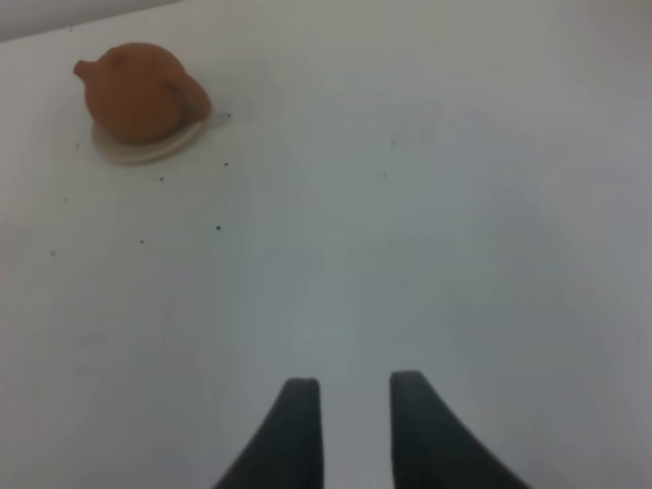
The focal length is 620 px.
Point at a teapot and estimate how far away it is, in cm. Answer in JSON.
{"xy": [139, 92], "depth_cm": 50.3}
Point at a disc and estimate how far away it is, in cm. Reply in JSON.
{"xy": [143, 153], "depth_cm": 54.2}
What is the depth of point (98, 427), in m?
0.395
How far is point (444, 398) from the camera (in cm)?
36.3
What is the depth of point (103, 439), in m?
0.389
